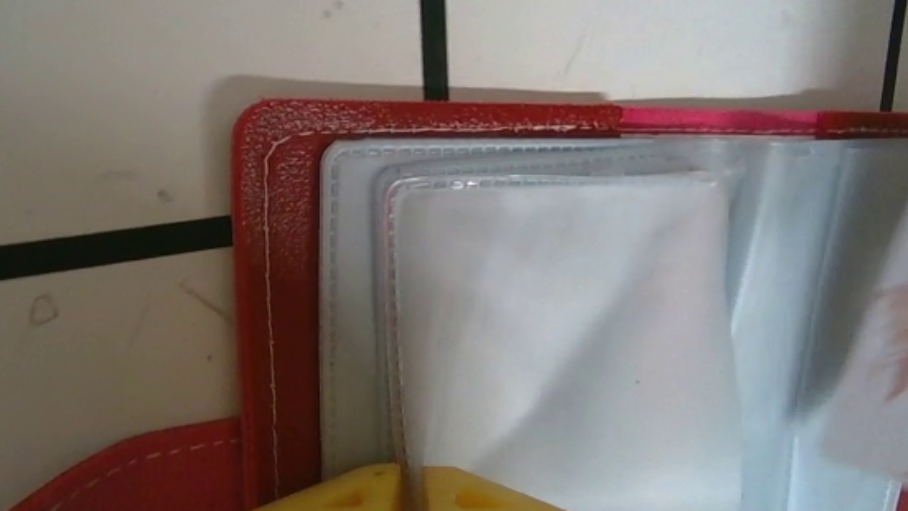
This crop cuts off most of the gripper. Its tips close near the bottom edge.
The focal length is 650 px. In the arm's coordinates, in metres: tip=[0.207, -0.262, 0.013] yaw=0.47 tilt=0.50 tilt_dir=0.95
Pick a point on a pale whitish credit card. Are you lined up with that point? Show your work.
Pale whitish credit card: pixel (875, 432)
Where the gripper would land: (389, 473)
Offset right in the image ≈ 0.089 m
Offset up in the image ≈ -0.005 m (measured in the arm's xy plane; from this camera angle, the point appears above the landing spot)
Image right, in the arm's axes = (cos(yaw), sin(yaw)) = (cos(0.47), sin(0.47)) = (0.892, 0.453)
Image up, in the arm's axes = (-sin(yaw), cos(yaw)) = (-0.453, 0.892)
Move = offset right * image right + offset up * image up = 0.089 * (0.892, 0.453) + (-0.005) * (-0.453, 0.892) = (0.082, 0.036) m
Goal = tip + move = (0.207, -0.262) + (0.082, 0.036) = (0.289, -0.226) m
Length of the move = sqrt(0.082^2 + 0.036^2) = 0.090 m
Lined up (within 0.02 m)? 0.090 >= 0.02, so no
